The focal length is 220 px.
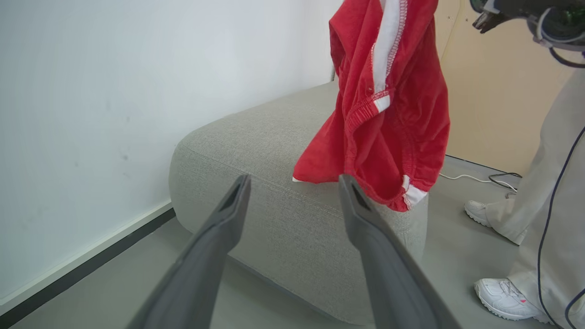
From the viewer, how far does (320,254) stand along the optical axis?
378mm

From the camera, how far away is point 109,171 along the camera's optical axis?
494 millimetres

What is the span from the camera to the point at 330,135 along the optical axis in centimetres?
30.5

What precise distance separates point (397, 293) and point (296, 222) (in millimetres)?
325

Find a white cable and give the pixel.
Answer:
[475,178]

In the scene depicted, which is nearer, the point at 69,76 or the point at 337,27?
the point at 337,27

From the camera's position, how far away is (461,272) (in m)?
0.67

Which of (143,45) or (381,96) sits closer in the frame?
(381,96)

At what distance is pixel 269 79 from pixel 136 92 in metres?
0.53

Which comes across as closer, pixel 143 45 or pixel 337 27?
pixel 337 27

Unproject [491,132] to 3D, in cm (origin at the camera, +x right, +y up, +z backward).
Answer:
(114.2, 24.6, -124.9)

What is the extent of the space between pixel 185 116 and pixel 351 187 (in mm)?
643

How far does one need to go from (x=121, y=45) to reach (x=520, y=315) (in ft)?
3.75

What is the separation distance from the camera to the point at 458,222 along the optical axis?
0.87 meters

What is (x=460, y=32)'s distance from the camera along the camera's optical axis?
3.760 ft

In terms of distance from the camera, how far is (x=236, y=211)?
92 mm

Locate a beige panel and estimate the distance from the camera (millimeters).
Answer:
[502, 100], 1158 millimeters

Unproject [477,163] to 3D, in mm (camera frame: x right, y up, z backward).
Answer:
(1137, 73, -1346)

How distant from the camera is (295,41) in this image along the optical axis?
0.98 m
